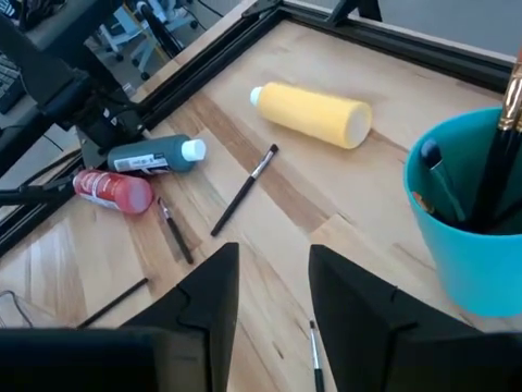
Which way, and how far, should the hand shift sideways to be centered on the teal cup @ 497,212 (metres)? Answer in JSON. Count right as positive. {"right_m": 0.136}
What's the range from the camera to the teal cup @ 497,212 (metres)? Answer in JSON. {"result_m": 0.201}
